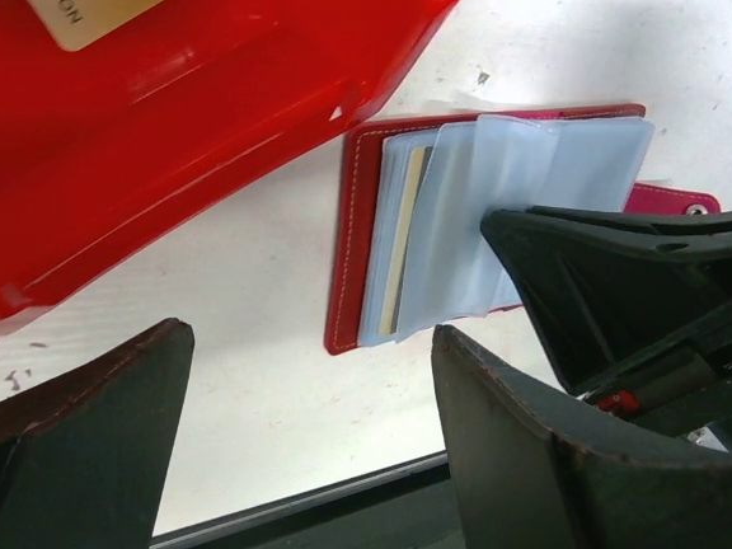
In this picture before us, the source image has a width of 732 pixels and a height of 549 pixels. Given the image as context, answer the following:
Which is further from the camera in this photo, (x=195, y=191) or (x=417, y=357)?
(x=417, y=357)

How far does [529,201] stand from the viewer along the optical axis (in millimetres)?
249

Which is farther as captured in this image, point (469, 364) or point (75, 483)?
point (469, 364)

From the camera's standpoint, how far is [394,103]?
0.652 ft

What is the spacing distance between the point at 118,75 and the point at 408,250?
5.05 inches

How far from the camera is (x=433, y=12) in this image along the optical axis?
101 millimetres

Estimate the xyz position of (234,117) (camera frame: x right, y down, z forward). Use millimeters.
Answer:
(-33, -39, 134)

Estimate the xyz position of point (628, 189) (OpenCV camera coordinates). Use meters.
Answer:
(0.129, -0.042, 0.278)

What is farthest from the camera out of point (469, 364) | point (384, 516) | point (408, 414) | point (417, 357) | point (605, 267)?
point (384, 516)

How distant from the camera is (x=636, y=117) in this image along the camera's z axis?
264 millimetres

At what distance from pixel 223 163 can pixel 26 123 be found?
0.056 meters

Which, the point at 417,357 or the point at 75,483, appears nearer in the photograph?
the point at 75,483

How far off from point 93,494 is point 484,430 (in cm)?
6.8

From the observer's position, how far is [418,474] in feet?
1.157

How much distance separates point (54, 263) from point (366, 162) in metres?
0.115

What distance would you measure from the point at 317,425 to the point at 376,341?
0.058 meters

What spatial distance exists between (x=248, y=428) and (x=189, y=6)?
0.178 metres

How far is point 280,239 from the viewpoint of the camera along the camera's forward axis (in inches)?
8.03

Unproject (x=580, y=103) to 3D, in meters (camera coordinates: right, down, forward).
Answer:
(0.094, -0.075, 0.248)

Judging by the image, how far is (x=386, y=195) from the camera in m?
0.209

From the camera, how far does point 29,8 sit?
0.406 feet

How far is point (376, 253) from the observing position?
22.0 cm

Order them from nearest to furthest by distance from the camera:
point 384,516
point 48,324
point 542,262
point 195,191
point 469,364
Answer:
point 469,364 < point 195,191 < point 48,324 < point 542,262 < point 384,516
